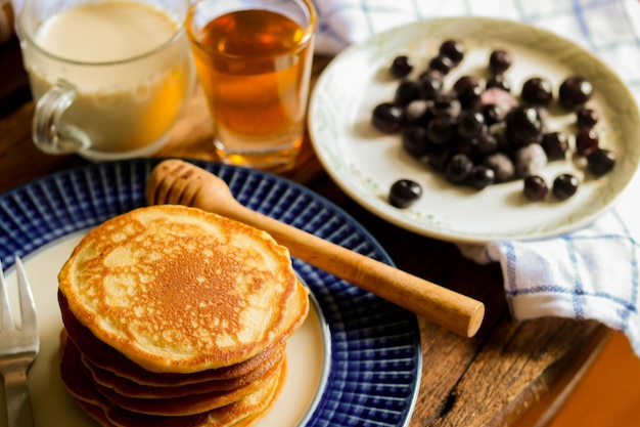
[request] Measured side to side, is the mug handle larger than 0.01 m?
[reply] yes
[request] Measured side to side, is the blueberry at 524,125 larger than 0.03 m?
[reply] no
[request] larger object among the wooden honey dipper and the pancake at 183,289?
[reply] Probably the wooden honey dipper.
